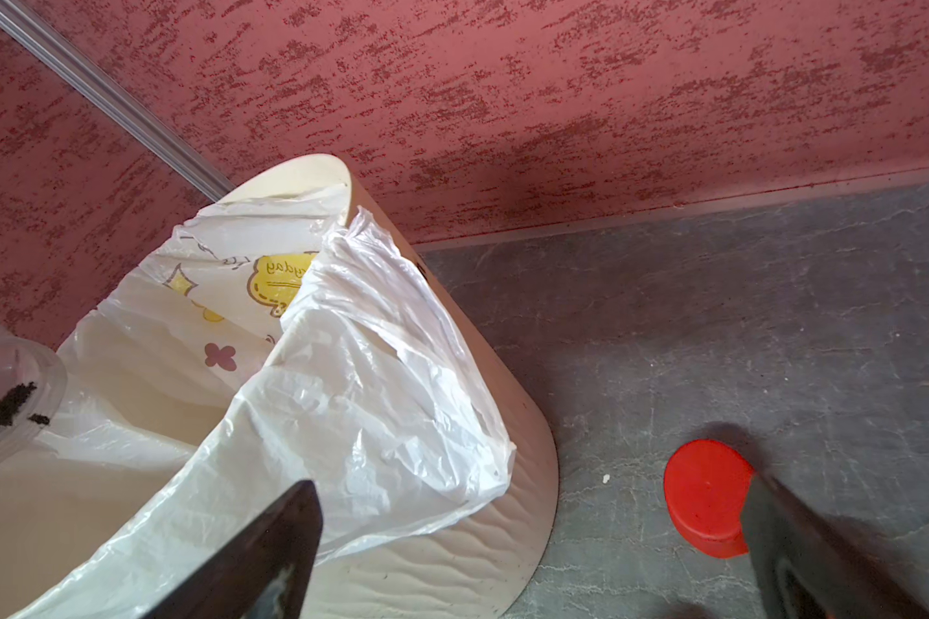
the loose white printed plastic bag located at (x=385, y=384) camera distance (mm):
186
the cream ribbed bin located at (x=451, y=573) along-axis distance ahead of gripper (mm):
103
lateral correction for the loose white printed plastic bag located at (x=385, y=384) (mm):
62 left
the cream ribbed bin located at (x=451, y=573) left or right of hand:
left
